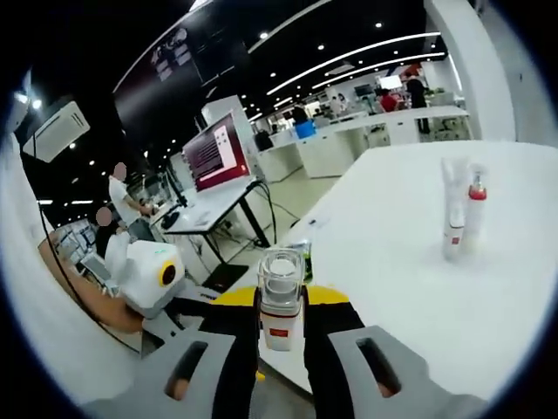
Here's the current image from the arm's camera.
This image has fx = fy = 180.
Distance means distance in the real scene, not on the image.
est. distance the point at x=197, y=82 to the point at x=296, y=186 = 2894 mm
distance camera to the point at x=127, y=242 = 137 mm
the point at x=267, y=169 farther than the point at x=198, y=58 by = 3470 mm
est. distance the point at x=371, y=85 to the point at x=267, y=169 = 3961 mm
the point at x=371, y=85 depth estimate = 4006 mm
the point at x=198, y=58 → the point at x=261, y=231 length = 760 mm
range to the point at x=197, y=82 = 442 mm
